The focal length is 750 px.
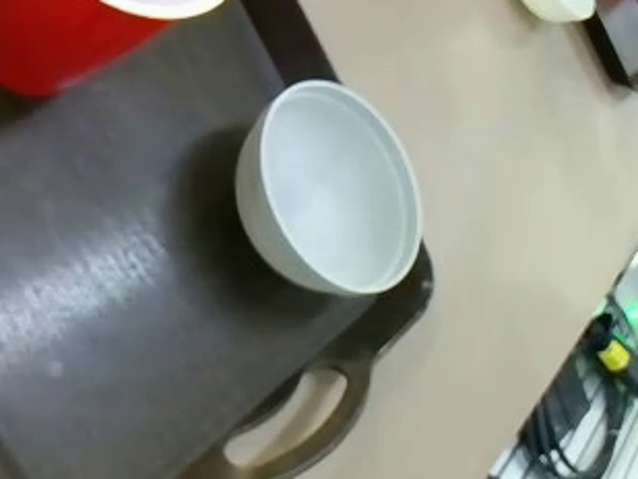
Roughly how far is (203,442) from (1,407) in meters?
0.098

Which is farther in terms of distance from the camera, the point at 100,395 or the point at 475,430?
the point at 475,430

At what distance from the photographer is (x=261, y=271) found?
15.26 inches

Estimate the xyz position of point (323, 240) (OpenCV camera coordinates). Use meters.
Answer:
(0.002, 0.001, 0.411)

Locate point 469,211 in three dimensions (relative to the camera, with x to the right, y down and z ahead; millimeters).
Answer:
(109, -20, 533)

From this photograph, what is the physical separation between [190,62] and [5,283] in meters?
0.161

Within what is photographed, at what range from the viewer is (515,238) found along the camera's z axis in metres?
0.570

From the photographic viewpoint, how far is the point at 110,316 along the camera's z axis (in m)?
0.322

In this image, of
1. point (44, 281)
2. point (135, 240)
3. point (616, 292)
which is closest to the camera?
point (44, 281)

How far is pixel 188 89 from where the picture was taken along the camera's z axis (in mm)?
386

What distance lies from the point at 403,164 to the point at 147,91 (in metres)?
0.146

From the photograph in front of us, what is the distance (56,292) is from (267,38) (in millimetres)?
204

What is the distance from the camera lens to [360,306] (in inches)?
16.96

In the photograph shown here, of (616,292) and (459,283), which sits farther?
(616,292)

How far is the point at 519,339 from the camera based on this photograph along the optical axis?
21.04 inches

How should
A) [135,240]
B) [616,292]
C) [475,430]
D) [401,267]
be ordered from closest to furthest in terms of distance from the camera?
[135,240], [401,267], [475,430], [616,292]

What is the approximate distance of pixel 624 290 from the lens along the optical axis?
1.016 metres

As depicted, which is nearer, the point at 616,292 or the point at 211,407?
the point at 211,407

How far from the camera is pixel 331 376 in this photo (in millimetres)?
397

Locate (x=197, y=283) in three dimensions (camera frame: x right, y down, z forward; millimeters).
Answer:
(-59, 21, 358)

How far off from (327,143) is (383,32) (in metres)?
0.150

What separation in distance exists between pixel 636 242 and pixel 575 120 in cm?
14.8

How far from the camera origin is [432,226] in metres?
0.500
